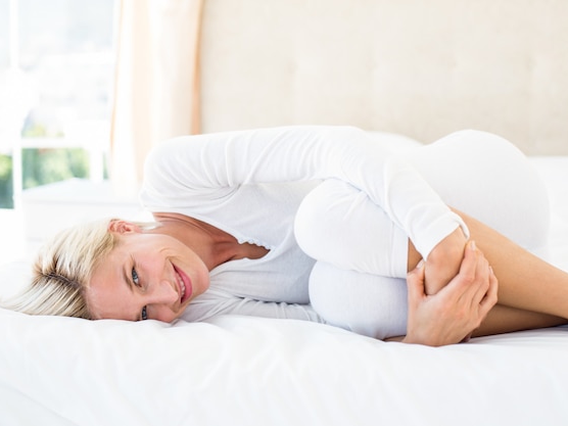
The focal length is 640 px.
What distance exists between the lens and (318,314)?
1.23 m

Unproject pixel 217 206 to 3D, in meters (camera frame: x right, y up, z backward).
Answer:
(-0.14, 0.01, -1.36)

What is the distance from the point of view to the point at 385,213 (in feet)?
3.41

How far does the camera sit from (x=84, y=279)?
112 centimetres

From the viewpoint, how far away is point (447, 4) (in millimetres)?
2606

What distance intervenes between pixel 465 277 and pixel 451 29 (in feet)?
6.22

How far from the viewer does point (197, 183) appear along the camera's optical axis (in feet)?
4.23

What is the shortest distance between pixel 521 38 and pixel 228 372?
214cm

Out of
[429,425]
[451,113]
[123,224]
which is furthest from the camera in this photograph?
[451,113]

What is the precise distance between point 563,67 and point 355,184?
185 cm

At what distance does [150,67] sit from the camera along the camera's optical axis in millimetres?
2947

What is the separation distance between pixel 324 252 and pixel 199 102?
1.97 m

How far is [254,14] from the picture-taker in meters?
2.77

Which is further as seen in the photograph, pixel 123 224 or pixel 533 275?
pixel 123 224

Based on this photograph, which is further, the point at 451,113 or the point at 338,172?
the point at 451,113

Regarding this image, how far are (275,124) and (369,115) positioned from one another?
416mm

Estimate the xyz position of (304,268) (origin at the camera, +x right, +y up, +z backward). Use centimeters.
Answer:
(4, -12, -138)

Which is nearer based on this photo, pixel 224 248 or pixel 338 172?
pixel 338 172

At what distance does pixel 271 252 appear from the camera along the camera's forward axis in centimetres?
136

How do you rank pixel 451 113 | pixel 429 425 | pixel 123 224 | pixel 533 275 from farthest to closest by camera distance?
1. pixel 451 113
2. pixel 123 224
3. pixel 533 275
4. pixel 429 425

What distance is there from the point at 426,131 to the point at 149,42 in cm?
131

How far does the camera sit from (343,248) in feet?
3.41

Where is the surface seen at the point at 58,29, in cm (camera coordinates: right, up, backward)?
(-136, 111, -390)
